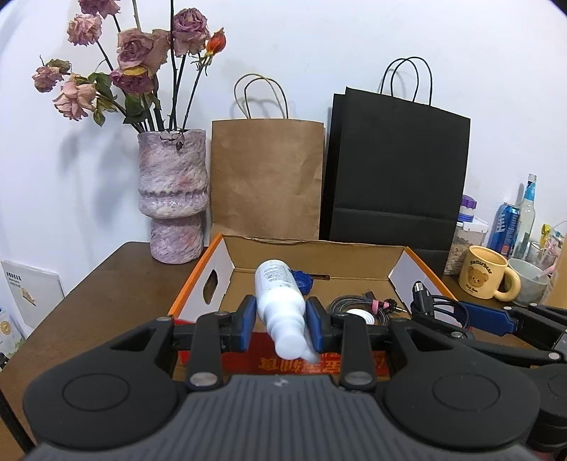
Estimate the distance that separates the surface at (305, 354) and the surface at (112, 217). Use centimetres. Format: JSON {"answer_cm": 61.7}
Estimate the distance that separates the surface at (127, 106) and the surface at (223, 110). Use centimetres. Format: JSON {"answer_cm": 19.0}
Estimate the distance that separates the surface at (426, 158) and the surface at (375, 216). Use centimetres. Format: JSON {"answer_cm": 13.9}
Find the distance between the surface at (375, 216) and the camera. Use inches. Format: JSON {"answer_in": 16.9}
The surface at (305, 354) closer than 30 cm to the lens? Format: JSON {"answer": true}
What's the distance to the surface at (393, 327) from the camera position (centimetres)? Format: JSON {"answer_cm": 9.0}
